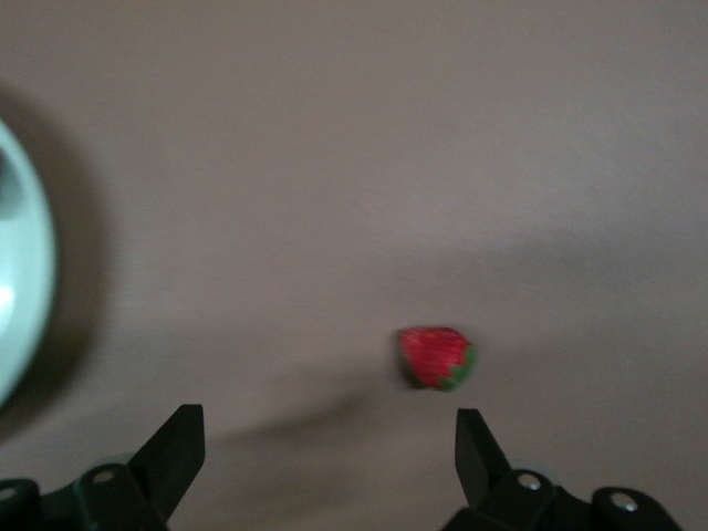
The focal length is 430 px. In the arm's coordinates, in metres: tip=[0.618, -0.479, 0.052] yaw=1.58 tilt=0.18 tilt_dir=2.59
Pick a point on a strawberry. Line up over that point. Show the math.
Strawberry: pixel (438, 354)
Where the gripper would land: (327, 398)
Gap right in the picture: about 0.053 m
Gap up in the picture: about 0.024 m
Picture right, in the arm's axes = (cos(yaw), sin(yaw)) = (cos(1.58), sin(1.58)) = (-0.009, 1.000)
Picture up, in the arm's axes = (-sin(yaw), cos(yaw)) = (-1.000, -0.009)
Move = gap right * picture right + gap up * picture up = 0.053 * (-0.009, 1.000) + 0.024 * (-1.000, -0.009) = (-0.024, 0.053) m
Goal = tip + move = (0.618, -0.479) + (-0.024, 0.053) = (0.594, -0.426) m
Length of the move = sqrt((-0.024)^2 + 0.053^2) = 0.058 m
Lined up to begin with (within 0.02 m)? 0.058 >= 0.02, so no
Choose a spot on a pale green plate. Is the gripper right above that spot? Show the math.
Pale green plate: pixel (28, 249)
Where the gripper would land: (327, 398)
Gap right in the picture: about -0.136 m
Gap up in the picture: about 0.076 m
Picture right, in the arm's axes = (cos(yaw), sin(yaw)) = (cos(1.58), sin(1.58)) = (-0.009, 1.000)
Picture up, in the arm's axes = (-sin(yaw), cos(yaw)) = (-1.000, -0.009)
Move = gap right * picture right + gap up * picture up = -0.136 * (-0.009, 1.000) + 0.076 * (-1.000, -0.009) = (-0.075, -0.137) m
Goal = tip + move = (0.618, -0.479) + (-0.075, -0.137) = (0.543, -0.616) m
Length of the move = sqrt((-0.075)^2 + (-0.137)^2) = 0.156 m
Lined up (within 0.02 m)? 0.156 >= 0.02, so no
